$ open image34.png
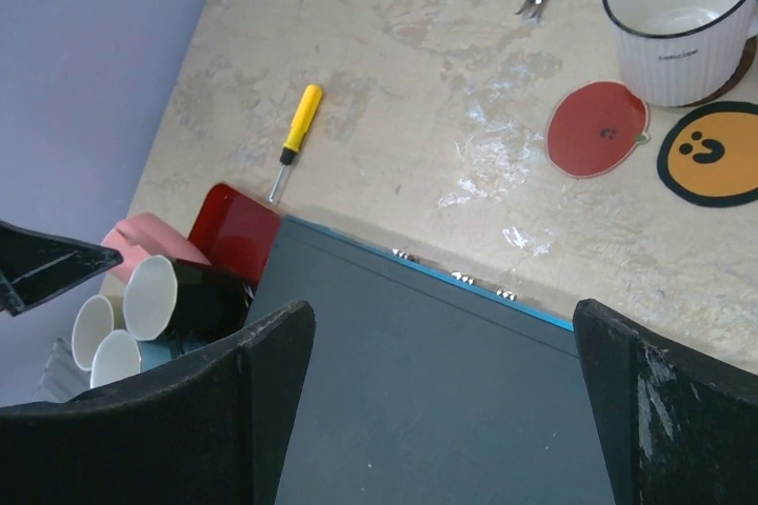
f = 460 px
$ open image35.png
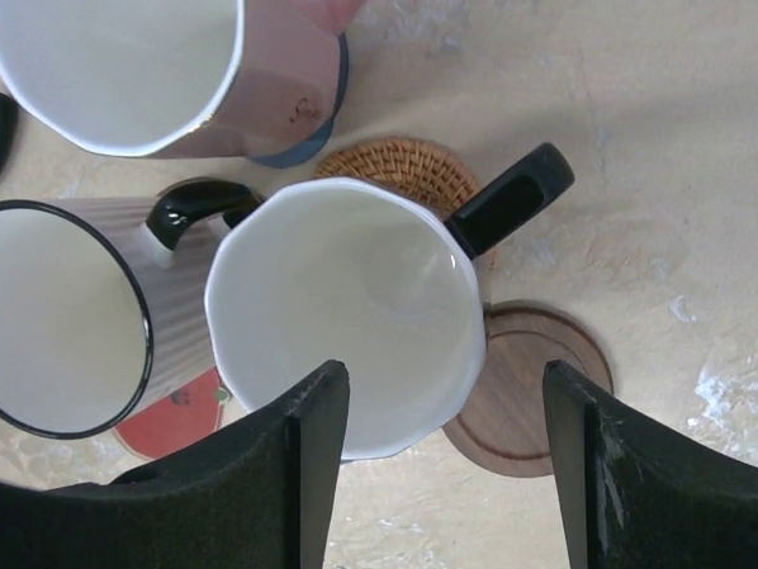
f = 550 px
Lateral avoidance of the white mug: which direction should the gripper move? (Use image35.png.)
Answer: right
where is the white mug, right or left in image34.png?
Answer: right
